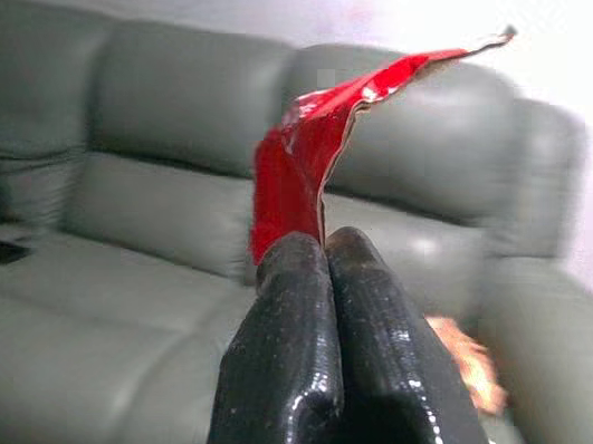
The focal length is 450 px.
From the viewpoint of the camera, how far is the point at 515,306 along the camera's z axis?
850mm

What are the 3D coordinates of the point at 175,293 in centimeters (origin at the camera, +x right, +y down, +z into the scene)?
(-24.4, 14.5, 91.0)

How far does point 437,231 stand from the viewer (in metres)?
0.958

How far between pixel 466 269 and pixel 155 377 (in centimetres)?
63.3

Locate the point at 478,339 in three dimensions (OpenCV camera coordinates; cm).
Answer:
(34.5, 22.4, 87.4)

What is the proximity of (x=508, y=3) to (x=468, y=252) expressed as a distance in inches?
24.39

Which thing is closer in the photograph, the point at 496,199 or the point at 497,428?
the point at 497,428

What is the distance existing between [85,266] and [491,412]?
0.812 meters

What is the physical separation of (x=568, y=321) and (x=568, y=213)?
27.9cm

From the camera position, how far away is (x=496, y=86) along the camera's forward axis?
3.224 ft

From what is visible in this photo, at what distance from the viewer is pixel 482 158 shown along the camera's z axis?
3.074 feet

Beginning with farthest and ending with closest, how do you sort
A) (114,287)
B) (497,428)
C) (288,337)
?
(114,287)
(497,428)
(288,337)

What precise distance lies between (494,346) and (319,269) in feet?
2.841

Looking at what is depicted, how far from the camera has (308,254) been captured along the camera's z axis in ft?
0.262

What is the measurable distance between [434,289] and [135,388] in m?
0.589

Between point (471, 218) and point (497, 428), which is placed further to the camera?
point (471, 218)

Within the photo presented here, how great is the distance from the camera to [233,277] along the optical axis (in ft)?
3.338

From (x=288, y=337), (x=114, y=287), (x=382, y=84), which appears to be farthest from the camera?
(x=114, y=287)

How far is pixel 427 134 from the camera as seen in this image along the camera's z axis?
3.061 ft

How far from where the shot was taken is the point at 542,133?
3.249 ft

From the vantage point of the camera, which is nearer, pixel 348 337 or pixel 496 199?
pixel 348 337

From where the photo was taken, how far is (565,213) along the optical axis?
0.977m

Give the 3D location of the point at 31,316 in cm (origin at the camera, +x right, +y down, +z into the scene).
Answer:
(-48.6, 17.3, 81.4)
